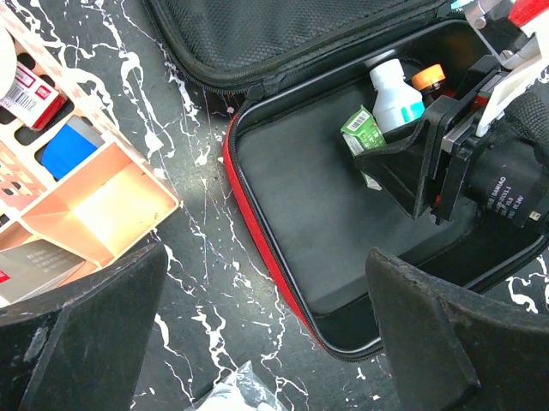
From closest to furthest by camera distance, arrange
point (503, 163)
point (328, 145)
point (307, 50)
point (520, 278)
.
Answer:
point (503, 163), point (307, 50), point (328, 145), point (520, 278)

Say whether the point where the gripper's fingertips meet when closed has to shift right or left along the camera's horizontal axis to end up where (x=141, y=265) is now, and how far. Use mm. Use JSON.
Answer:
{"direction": "left", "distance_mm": 44}

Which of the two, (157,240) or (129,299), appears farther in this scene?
(157,240)

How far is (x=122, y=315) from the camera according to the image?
0.344 feet

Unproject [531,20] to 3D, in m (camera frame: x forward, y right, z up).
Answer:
(0.148, 0.116, 0.083)

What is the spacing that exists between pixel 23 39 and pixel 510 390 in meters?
0.31

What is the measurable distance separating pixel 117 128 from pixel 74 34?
0.09 meters

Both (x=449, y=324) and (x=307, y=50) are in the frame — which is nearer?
(x=449, y=324)

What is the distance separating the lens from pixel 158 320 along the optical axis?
325 mm

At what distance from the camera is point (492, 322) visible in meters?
0.06

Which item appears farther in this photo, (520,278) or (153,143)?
(520,278)

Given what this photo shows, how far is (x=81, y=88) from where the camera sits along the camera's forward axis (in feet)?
0.98

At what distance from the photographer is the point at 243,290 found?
33.9cm

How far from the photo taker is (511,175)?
7.70 inches

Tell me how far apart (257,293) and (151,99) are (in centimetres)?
21.5

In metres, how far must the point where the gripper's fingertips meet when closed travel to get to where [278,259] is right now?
0.11

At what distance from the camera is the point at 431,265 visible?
0.35 m

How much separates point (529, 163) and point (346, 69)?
0.15 m

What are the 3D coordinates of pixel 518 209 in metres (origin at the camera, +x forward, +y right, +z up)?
(0.199, 0.150, -0.001)

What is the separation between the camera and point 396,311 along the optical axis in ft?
0.36

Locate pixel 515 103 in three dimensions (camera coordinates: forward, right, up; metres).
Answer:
(0.200, 0.149, 0.063)

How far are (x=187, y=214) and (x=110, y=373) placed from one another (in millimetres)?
235

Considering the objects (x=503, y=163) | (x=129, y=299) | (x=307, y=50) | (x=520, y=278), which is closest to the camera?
(x=129, y=299)

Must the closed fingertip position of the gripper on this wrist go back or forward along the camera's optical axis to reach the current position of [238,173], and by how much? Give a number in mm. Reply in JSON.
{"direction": "forward", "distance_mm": 97}

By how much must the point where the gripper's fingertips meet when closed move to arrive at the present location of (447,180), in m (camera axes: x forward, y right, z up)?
(0.064, 0.116, 0.036)

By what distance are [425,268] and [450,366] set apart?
299 millimetres

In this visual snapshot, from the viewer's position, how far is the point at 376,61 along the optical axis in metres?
0.29
